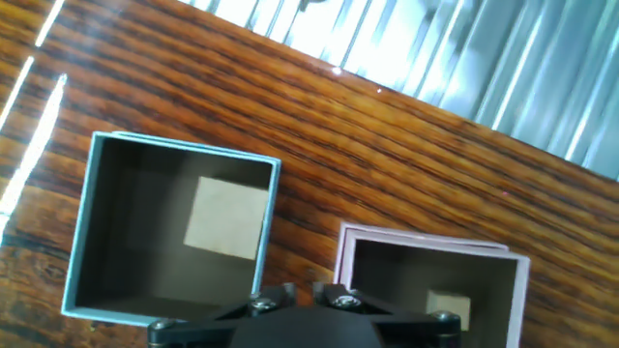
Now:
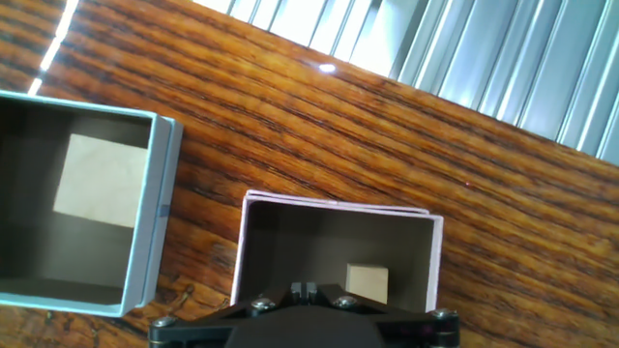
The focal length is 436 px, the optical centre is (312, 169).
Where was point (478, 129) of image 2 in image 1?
[549, 168]
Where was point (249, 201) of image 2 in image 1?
[354, 239]
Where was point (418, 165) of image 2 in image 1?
[493, 201]
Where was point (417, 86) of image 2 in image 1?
[494, 128]
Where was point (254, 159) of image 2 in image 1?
[344, 193]
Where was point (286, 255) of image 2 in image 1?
[373, 281]
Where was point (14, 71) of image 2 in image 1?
[129, 108]
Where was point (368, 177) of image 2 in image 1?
[447, 211]
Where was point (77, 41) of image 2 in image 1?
[185, 81]
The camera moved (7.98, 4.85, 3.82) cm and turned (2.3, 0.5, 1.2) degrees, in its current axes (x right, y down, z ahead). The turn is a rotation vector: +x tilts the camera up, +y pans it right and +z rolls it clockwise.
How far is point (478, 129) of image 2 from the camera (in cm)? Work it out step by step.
In image 1: (549, 168)
Lens distortion: small
Corrected for the turn = (549, 168) rotated by (-2.3, -0.5, -1.2) degrees = (544, 181)
Disparity in x = 544 - 478 = 66 px
Pixels from centre = 544 - 312 = 232 px
Depth = (focal length * move right - pixels from centre * move ahead) / disparity = (436 * 7.98 - 232 * 3.82) / 66 = (3479.28 - 886.24) / 66 = 2593.04 / 66 = 39.3 cm
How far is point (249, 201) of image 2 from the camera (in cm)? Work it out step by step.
In image 1: (354, 239)
Lens distortion: small
Corrected for the turn = (354, 239) rotated by (-2.3, -0.5, -1.2) degrees = (352, 256)
Disparity in x = 352 - 249 = 103 px
Pixels from centre = 352 - 312 = 40 px
Depth = (focal length * move right - pixels from centre * move ahead) / disparity = (436 * 7.98 - 40 * 3.82) / 103 = (3479.28 - 152.8) / 103 = 3326.48 / 103 = 32.3 cm
